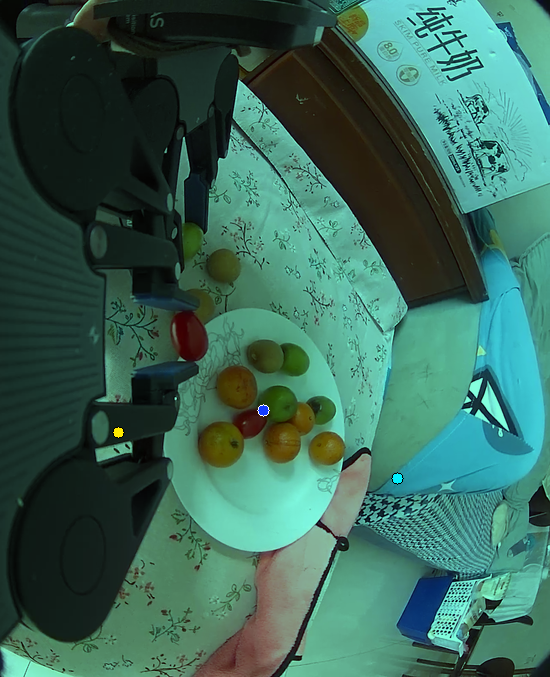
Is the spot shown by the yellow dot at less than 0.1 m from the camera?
Yes.
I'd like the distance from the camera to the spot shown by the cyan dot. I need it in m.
0.347 m.
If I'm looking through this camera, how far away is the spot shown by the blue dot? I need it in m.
0.239 m.
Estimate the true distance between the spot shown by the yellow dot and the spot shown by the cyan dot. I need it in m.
0.384 m.
